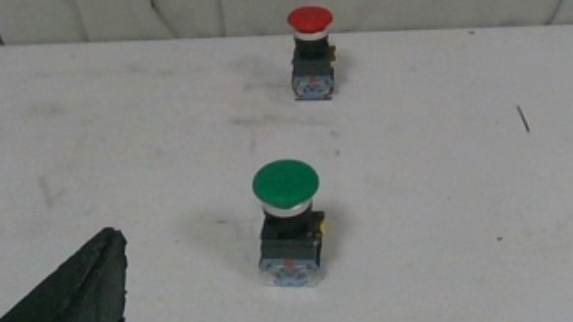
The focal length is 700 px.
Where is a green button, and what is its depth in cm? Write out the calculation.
Location: (285, 183)
Edges: (253, 184), (317, 184)
Size in pixels = 317 − 253 = 64 px
Physical size ≈ 3.6 cm
Depth = focal length × physical size / size in pixels = 700 × 3.6 / 64 = 39.4 cm
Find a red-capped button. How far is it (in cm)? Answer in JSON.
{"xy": [310, 20], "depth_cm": 58.0}
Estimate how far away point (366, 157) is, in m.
0.538
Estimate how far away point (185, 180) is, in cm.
52.2
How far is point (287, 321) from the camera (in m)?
0.408
